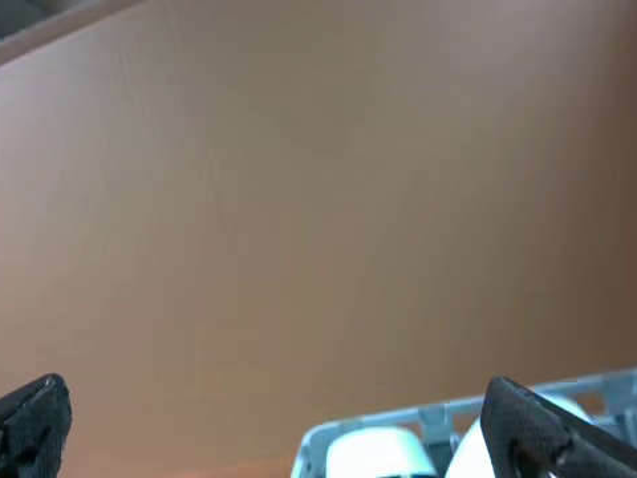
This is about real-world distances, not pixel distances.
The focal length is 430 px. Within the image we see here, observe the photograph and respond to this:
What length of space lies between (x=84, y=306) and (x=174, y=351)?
0.596 ft

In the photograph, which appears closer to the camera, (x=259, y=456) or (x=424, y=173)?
(x=424, y=173)

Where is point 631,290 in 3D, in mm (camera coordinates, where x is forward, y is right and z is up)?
(588, 397, -65)

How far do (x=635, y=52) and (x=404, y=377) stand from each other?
508 millimetres

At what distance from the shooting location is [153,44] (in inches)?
25.61

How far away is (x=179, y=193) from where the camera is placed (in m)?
0.663

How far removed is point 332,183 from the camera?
0.629m

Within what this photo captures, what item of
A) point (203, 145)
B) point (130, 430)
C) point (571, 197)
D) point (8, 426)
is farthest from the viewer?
point (130, 430)

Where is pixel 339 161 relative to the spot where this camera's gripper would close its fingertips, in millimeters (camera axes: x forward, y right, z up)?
(530, 38, 146)

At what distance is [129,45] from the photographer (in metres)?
0.656

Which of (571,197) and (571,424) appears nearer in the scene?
(571,424)

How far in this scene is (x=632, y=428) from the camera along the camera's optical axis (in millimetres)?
443

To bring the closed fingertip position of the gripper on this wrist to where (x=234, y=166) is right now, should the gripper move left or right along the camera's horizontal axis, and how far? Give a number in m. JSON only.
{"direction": "left", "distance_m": 0.119}

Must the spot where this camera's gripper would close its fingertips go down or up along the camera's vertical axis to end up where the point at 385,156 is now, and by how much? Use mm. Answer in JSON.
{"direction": "up", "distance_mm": 151}

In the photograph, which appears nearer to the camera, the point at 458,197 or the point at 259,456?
the point at 458,197

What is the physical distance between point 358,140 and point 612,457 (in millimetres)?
579

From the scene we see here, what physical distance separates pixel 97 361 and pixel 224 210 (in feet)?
1.166

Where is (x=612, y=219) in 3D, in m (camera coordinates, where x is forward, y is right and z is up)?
(0.584, 0.373, 0.025)

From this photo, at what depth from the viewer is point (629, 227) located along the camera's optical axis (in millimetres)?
582

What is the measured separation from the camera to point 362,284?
635mm

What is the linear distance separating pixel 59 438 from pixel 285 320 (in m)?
0.576

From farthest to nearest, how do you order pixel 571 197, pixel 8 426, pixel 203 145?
pixel 203 145, pixel 571 197, pixel 8 426

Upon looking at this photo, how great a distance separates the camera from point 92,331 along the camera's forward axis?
2.319 feet

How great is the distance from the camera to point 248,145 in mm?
641

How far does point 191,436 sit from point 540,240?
606 mm

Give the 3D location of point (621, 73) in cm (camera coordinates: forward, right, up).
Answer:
(56.6, 37.3, 20.5)

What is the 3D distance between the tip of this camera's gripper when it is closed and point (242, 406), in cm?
63.8
